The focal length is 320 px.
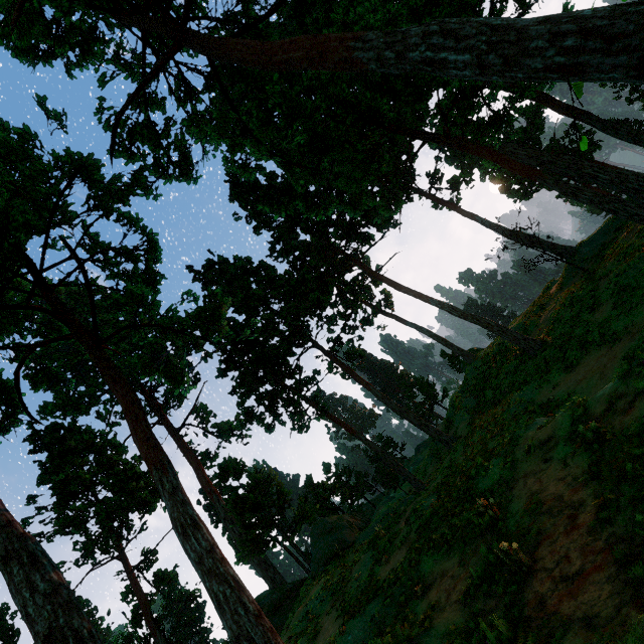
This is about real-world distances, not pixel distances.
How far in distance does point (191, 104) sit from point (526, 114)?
192ft

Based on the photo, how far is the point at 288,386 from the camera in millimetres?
27750

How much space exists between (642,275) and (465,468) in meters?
12.0

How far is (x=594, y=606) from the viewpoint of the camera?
512 centimetres

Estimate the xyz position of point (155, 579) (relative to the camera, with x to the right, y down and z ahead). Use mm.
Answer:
(-14449, 22306, 27938)

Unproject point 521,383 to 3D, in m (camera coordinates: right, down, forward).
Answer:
(12.62, 3.91, 20.34)

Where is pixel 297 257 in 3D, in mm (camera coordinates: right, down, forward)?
(-3247, -8548, 42406)

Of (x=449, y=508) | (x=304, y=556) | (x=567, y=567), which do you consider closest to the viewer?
(x=567, y=567)

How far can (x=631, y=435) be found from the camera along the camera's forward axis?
24.4ft

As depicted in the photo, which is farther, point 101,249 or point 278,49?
point 101,249

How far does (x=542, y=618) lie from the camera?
5855mm

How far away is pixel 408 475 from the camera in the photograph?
23.0 metres

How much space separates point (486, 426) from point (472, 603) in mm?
13025

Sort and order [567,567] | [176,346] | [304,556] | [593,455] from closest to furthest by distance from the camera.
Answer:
[567,567], [593,455], [304,556], [176,346]

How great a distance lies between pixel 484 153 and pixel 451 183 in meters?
20.5

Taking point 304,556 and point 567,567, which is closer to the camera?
point 567,567

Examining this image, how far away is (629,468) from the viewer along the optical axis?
249 inches

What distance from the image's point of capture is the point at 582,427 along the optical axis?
29.3 ft

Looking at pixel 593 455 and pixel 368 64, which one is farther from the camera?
pixel 593 455

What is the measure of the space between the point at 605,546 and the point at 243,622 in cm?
723

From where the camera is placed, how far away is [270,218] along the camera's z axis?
29.9 meters

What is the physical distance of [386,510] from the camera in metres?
26.3

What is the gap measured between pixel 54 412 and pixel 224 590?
135ft
